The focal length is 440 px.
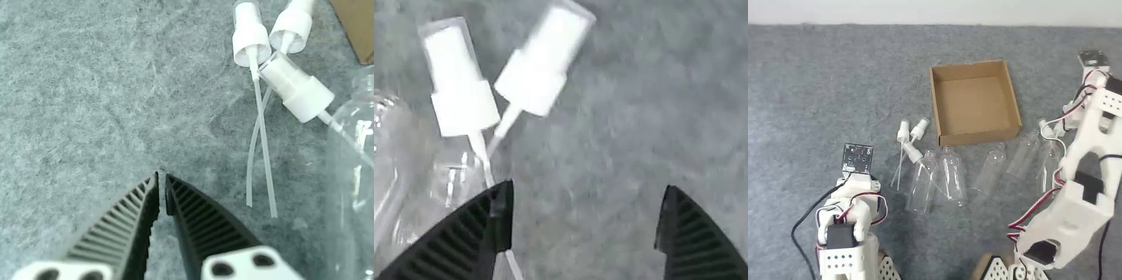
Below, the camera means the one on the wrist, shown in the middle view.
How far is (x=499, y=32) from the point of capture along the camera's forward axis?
0.583 feet

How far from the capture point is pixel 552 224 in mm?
201

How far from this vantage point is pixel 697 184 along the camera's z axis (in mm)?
200

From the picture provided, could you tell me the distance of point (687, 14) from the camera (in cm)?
18.0

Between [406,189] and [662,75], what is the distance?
0.400ft

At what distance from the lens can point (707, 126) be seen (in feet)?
0.633

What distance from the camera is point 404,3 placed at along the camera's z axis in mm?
174

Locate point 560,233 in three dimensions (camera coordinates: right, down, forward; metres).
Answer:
(0.000, 0.043, 0.202)

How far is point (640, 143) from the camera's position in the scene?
193 mm

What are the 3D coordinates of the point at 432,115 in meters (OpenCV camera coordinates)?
(-0.055, -0.011, 0.185)

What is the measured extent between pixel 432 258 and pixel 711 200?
5.60 inches

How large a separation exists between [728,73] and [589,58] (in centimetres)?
6.0

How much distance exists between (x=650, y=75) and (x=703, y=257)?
0.100 meters

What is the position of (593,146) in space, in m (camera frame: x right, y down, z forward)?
(0.014, 0.003, 0.192)

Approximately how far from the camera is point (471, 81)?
0.176 meters

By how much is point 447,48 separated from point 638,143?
0.295 ft

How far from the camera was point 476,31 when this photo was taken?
0.177 m

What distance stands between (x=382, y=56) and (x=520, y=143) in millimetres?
68
